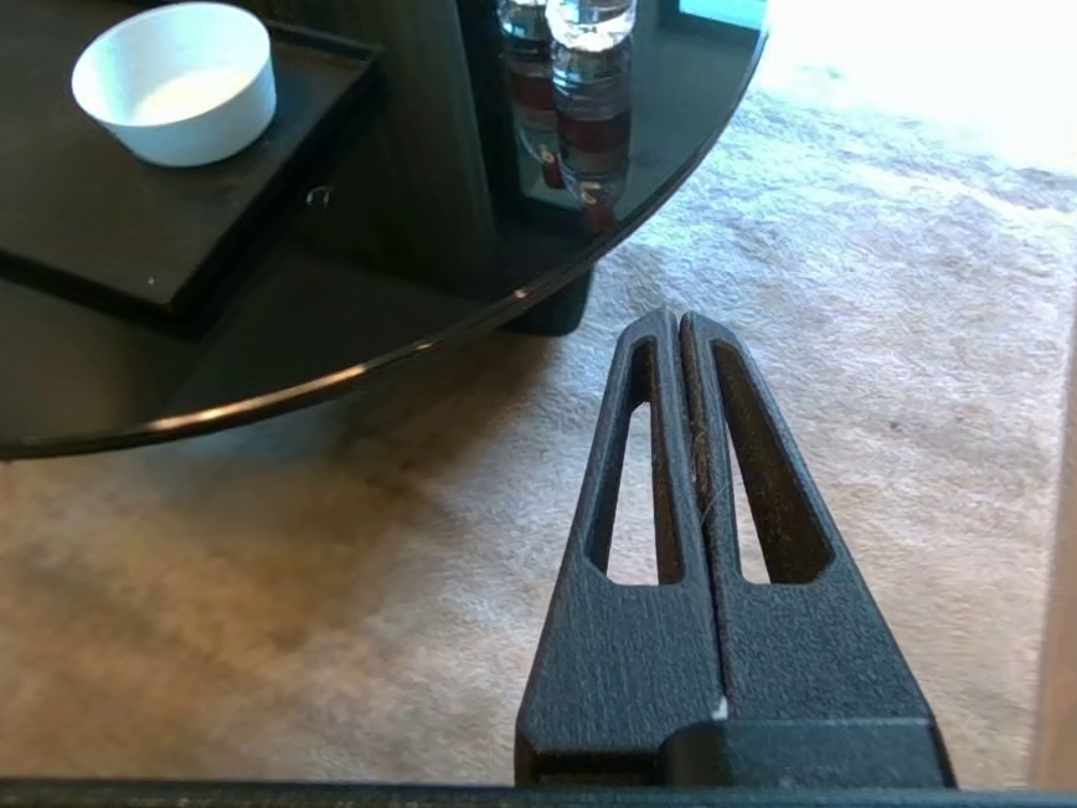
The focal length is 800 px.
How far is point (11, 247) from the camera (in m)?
0.471
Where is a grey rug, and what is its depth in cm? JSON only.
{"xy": [235, 605], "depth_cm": 79.8}
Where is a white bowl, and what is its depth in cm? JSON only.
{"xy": [174, 83], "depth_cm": 54.7}
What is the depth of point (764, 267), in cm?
104.7
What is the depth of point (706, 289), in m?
1.029
